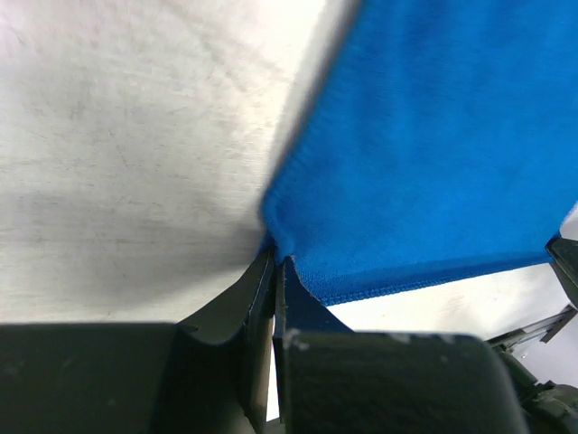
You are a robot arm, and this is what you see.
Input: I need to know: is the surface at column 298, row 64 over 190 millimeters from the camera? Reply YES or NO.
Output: NO
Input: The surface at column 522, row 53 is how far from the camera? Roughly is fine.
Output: Around 150 millimeters
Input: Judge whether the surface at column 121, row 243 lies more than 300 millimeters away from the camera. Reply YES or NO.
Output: NO
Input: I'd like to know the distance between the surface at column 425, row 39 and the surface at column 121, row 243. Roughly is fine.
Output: Around 125 millimeters
